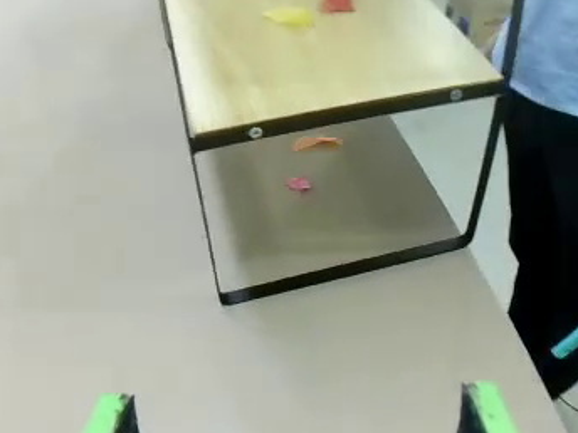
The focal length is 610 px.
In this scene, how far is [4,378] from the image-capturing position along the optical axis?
0.43m

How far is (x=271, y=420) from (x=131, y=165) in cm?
29.6

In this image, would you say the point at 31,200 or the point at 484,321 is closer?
the point at 484,321

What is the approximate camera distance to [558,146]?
2.108 feet

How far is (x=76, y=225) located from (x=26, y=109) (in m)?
0.23

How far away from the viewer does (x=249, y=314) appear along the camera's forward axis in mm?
440

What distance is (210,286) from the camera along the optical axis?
1.516ft

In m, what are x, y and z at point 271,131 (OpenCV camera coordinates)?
(-0.009, -0.047, 0.336)

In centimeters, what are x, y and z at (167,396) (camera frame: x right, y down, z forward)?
(-8.3, 12.4, 40.2)

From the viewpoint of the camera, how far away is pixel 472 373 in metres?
0.39

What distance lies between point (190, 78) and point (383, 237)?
19.8cm

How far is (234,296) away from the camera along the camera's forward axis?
0.45m

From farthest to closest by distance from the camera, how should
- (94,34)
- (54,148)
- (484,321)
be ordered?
(94,34) > (54,148) > (484,321)

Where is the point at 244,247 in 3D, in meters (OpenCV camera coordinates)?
(-0.035, 0.025, 0.483)

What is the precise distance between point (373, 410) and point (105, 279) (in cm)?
24.0

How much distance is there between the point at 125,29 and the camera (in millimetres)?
753

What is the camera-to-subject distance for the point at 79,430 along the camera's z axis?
391mm

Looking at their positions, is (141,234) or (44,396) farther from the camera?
(141,234)

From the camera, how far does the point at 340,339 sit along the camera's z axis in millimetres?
417

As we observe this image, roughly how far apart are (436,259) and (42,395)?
310 mm

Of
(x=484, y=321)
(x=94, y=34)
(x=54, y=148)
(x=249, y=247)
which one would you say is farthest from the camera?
(x=94, y=34)

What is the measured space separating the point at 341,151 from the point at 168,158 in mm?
162

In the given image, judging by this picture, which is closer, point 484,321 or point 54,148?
point 484,321
